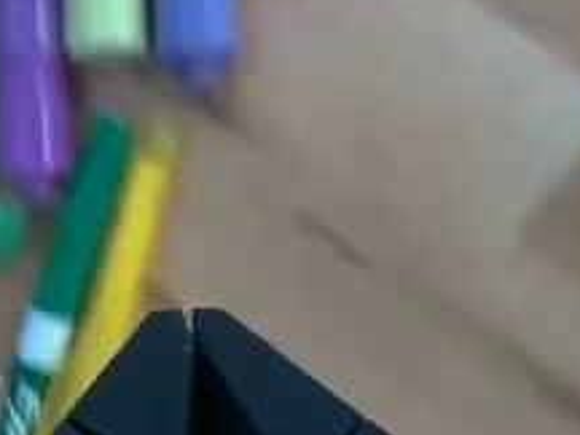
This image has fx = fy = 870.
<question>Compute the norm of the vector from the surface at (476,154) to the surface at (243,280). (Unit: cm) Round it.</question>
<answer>Going straight from the surface at (476,154) to the surface at (243,280) covers 6 cm.</answer>
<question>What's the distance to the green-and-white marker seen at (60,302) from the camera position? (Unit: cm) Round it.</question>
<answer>The distance between the lens and the green-and-white marker seen at (60,302) is 19 cm.</answer>
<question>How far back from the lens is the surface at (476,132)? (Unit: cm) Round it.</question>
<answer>The distance from the camera to the surface at (476,132) is 19 cm.</answer>
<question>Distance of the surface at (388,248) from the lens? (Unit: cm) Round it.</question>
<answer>Measured from the camera, the surface at (388,248) is 19 cm away.</answer>
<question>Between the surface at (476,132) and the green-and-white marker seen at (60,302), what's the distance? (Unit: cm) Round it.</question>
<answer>The distance from the surface at (476,132) to the green-and-white marker seen at (60,302) is 10 cm.</answer>
